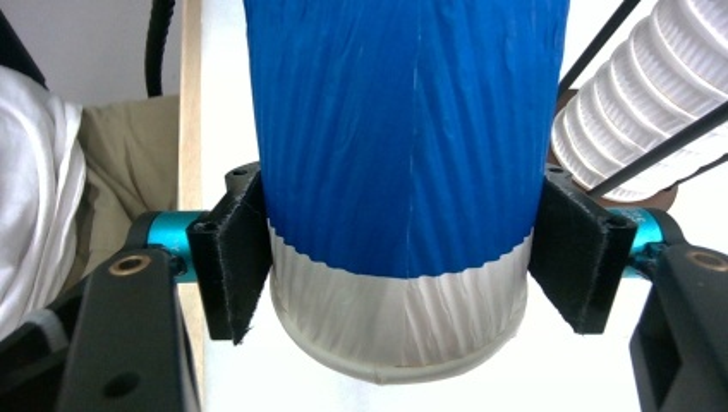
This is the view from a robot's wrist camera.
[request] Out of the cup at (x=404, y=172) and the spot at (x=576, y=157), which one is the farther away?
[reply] the spot at (x=576, y=157)
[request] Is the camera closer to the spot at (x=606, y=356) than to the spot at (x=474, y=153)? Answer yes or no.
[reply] no
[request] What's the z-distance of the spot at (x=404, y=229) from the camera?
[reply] 2.7 inches
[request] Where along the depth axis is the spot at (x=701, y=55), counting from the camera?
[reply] 6.0 inches
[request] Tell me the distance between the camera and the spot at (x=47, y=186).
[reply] 10.0 inches
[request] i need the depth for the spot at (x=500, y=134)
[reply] 2.6 inches
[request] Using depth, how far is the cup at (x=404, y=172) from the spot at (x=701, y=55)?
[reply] 6.6 inches
